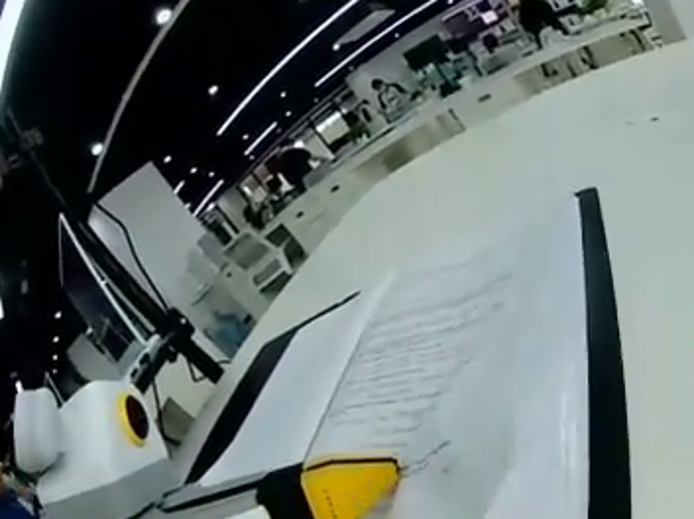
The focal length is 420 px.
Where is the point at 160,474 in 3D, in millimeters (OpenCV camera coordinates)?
(-102, 97, 175)

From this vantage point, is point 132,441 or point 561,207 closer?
point 132,441

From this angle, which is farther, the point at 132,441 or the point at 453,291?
the point at 453,291

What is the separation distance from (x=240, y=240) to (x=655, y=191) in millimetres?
3390

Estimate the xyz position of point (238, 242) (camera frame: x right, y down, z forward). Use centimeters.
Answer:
(-92.5, -17.0, 346.3)

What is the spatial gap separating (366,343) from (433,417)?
134 millimetres

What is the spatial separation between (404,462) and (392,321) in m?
0.149

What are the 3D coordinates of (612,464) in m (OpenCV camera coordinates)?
(0.093, 0.072, 0.112)

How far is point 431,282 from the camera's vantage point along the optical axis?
1.083 feet

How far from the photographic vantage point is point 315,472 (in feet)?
0.525

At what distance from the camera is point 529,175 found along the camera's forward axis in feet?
1.393

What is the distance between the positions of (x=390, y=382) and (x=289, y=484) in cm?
11.4

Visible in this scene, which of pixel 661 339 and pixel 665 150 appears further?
pixel 665 150

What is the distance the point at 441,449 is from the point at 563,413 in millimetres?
61

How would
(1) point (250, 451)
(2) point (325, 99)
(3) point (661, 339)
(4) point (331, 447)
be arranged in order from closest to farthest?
(3) point (661, 339) < (4) point (331, 447) < (1) point (250, 451) < (2) point (325, 99)

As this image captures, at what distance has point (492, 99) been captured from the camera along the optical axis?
212.2cm

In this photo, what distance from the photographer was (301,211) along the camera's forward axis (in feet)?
9.771

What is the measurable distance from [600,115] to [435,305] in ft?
1.285

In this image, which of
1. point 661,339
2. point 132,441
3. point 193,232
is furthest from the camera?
point 193,232

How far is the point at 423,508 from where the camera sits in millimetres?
149

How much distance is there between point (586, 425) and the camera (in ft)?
0.430

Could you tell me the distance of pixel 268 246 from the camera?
3322 millimetres

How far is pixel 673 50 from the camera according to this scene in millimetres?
588
